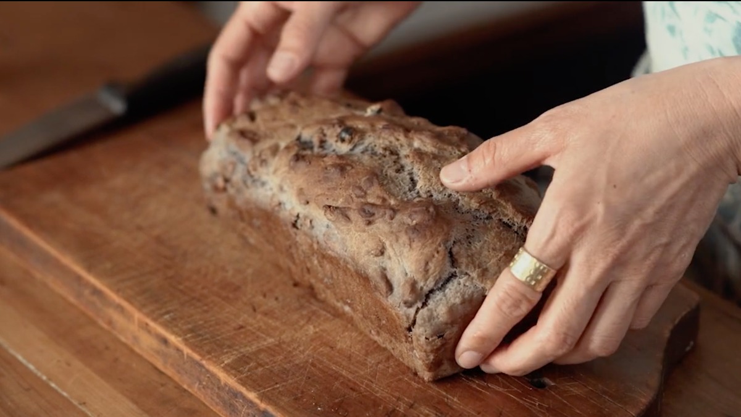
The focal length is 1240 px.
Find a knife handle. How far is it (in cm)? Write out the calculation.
Position in the image: (160, 86)
Edges: (112, 107), (205, 65)
Apparent span = √((205 − 112)² + (107 − 65)²) = 102 px
Physical span ≈ 7.5 cm
Distance = focal length × physical span / apparent span = 1240 × 7.5 / 102 = 91.2 cm
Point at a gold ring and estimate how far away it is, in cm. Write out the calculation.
Position in the image: (531, 270)
Edges: (512, 257), (548, 283)
Apparent span = √((548 − 512)² + (283 − 257)²) = 44 px
Physical span ≈ 2.1 cm
Distance = focal length × physical span / apparent span = 1240 × 2.1 / 44 = 59.2 cm
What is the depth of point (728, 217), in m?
0.741
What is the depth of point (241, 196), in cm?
73.4
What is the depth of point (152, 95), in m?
0.901
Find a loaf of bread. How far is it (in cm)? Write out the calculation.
Position in the image: (369, 217)
Edges: (223, 125), (485, 291)
Apparent span = √((485 − 223)² + (291 − 125)²) = 310 px
Physical span ≈ 16.4 cm
Distance = focal length × physical span / apparent span = 1240 × 16.4 / 310 = 65.6 cm
